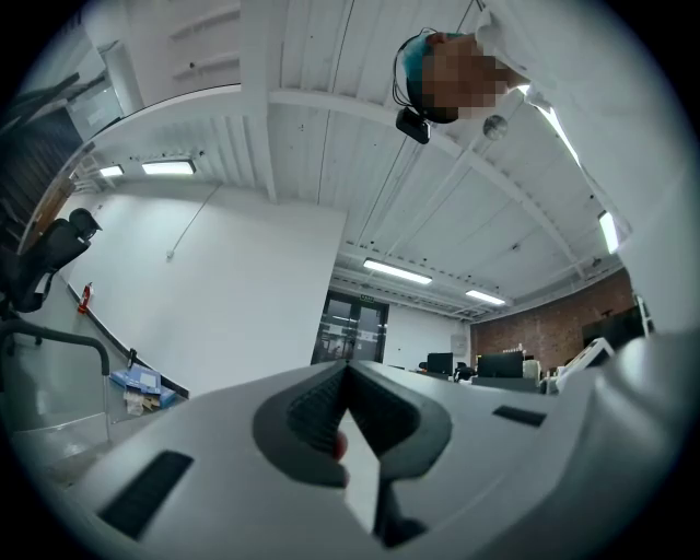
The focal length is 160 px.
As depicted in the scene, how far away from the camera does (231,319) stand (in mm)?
1324

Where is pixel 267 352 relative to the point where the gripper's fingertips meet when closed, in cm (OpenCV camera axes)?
(-74.4, 59.1, 120.4)

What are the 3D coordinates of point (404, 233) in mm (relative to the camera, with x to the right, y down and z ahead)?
(727, -637, 2112)

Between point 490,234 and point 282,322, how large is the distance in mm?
2835

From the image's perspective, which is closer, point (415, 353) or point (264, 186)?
point (264, 186)

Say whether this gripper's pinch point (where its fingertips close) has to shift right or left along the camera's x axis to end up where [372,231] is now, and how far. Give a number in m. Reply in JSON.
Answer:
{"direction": "right", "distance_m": 0.329}

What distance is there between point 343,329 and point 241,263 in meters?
3.171

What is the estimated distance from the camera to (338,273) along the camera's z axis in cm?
369.8

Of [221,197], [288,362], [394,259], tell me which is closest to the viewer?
[288,362]

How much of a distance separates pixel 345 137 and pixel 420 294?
352.3cm

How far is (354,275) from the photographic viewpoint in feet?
11.627

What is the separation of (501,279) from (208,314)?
15.507 ft

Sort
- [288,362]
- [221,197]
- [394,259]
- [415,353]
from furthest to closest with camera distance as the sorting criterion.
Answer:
[415,353] → [394,259] → [221,197] → [288,362]

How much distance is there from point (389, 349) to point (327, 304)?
2.045 meters

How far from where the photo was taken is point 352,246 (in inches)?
109.88

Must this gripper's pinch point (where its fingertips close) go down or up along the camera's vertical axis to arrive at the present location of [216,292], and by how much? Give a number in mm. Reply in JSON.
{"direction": "down", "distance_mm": 64}

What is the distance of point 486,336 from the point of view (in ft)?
13.233

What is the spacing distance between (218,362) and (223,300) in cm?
58.6

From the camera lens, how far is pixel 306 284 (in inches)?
64.76

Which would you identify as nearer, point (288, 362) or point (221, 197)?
point (288, 362)

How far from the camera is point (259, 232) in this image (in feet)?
5.634

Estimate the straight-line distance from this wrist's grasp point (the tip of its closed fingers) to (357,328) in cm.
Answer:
432.9

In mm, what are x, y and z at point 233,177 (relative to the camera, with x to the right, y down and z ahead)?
(-1591, -1411, 1760)

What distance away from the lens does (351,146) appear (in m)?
1.326

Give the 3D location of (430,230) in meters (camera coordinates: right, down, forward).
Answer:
(1.122, -0.707, 2.118)

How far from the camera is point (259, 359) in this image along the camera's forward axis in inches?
50.21

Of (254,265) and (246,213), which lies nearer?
(254,265)
